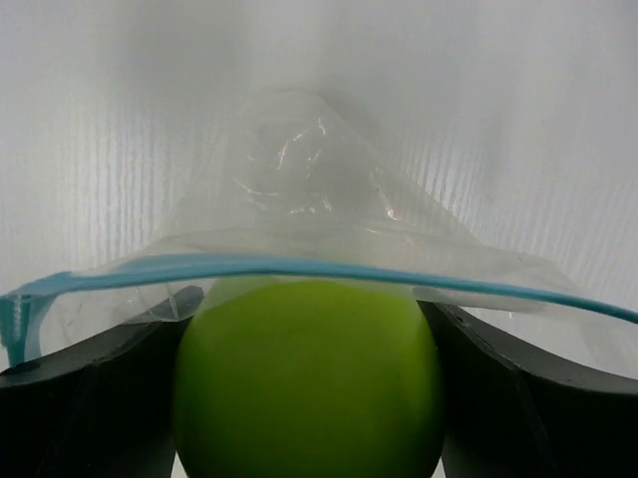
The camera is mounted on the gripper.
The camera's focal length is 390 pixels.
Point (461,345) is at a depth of one hundred three millimetres.
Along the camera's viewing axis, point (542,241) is two hundred twelve millimetres out.
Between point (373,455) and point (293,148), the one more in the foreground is point (373,455).
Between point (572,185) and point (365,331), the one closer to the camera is point (365,331).
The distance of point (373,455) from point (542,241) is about one hundred seventy-four millimetres.
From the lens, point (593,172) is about two hundred three millimetres away.
